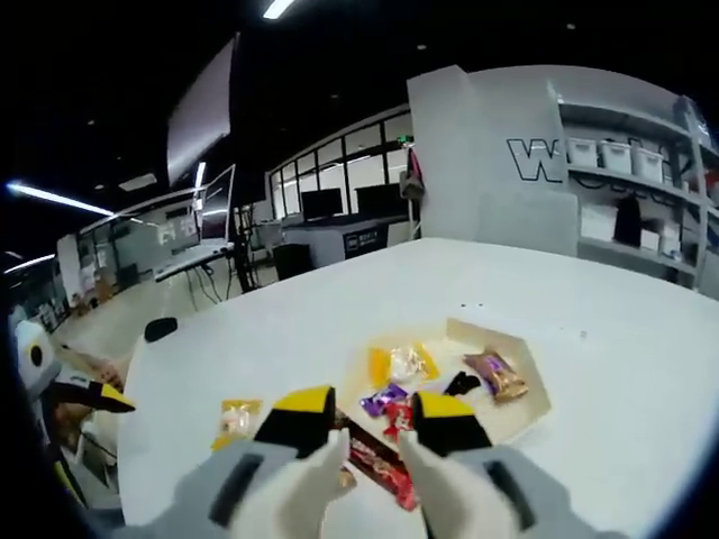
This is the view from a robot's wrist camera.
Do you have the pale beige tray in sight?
Yes.
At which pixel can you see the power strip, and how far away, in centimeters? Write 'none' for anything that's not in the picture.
none
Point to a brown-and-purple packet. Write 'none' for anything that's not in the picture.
(x=495, y=374)
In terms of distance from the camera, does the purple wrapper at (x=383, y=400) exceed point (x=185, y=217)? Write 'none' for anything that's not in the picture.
No.
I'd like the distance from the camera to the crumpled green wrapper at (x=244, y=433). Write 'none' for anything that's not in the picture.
none
